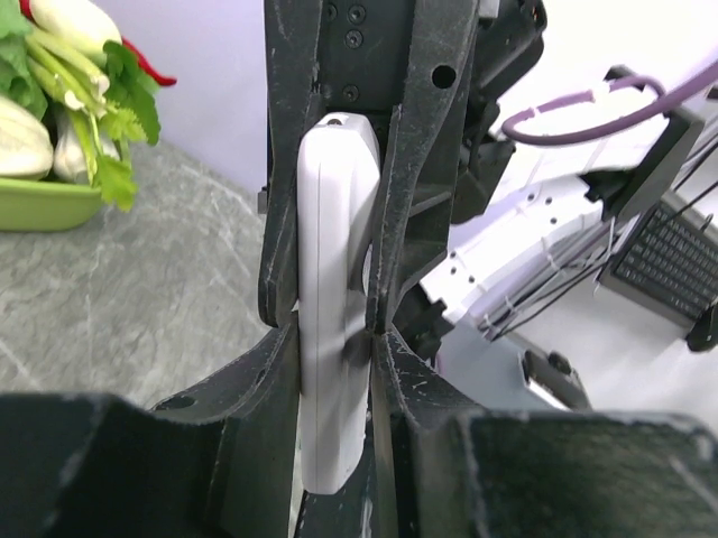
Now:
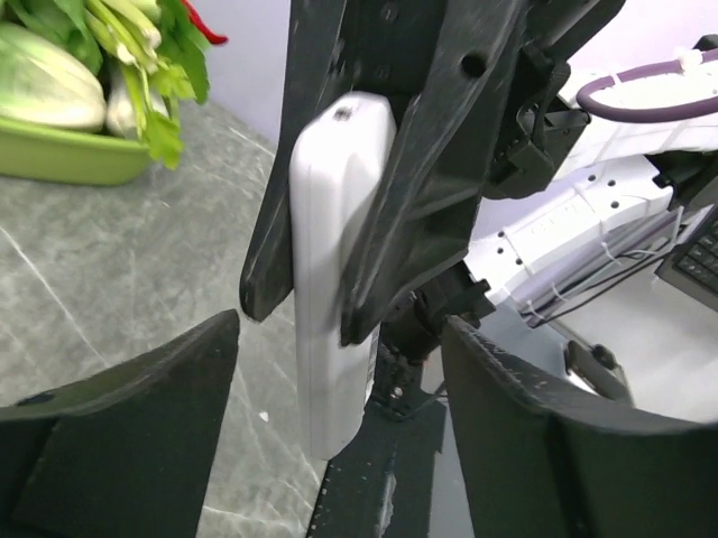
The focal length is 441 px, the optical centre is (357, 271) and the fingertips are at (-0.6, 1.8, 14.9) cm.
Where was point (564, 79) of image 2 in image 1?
[496, 115]
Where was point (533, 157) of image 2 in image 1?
[469, 185]
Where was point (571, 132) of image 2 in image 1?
[498, 163]
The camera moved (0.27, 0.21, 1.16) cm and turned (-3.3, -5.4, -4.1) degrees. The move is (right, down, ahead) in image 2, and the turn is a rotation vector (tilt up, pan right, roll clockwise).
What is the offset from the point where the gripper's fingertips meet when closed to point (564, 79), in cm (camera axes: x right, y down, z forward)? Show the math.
Same point in image 1: (496, 115)
Lens distortion: small
Without the rotation = (496, 115) rotated by (3.3, 5.4, 4.1) degrees = (560, 92)
Shift in y = 92 − 79 = 13 px
Pixels from centre = 92 − 271 = -179 px
Depth = (focal length × move down − pixels from centre × move ahead) / shift = (441 × 0.21 − (-179) × 1.16) / 13 = (92.61 − (-207.64)) / 13 = 300.25 / 13 = 23.1 cm
Right of the camera ≈ 11.1 cm
Down from the camera ≈ -10.3 cm
From the fingertips = (right, down, depth) − fingertips = (11.1, -10.3, 23.1) − (-0.6, 1.8, 14.9) = (11.7, -12.1, 8.2) cm
Between the fingers? no
